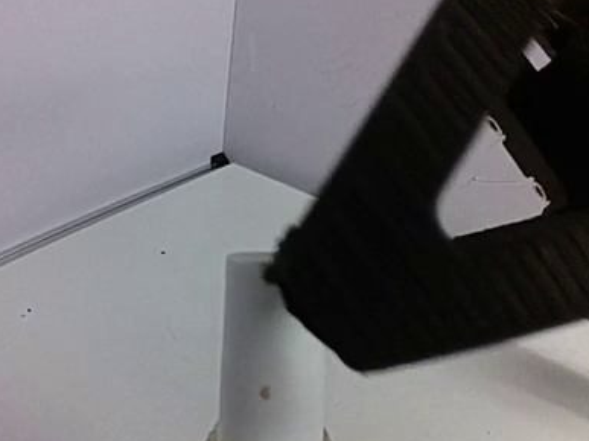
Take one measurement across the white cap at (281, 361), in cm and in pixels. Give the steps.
Physical size ≈ 1.6 cm
Edges: (223, 358), (326, 364)
Size in the image = √((326 - 223)² + (364 - 358)²) = 103 px
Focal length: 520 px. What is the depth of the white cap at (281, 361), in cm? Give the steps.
Depth = focal length × physical size / size in the image = 520 × 1.6 / 103 = 8.1 cm
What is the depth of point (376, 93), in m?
0.717
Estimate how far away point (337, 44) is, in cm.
73.0
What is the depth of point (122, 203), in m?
0.756
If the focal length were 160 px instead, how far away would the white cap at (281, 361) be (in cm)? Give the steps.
Depth = focal length × physical size / size in the image = 160 × 1.6 / 103 = 2.5 cm
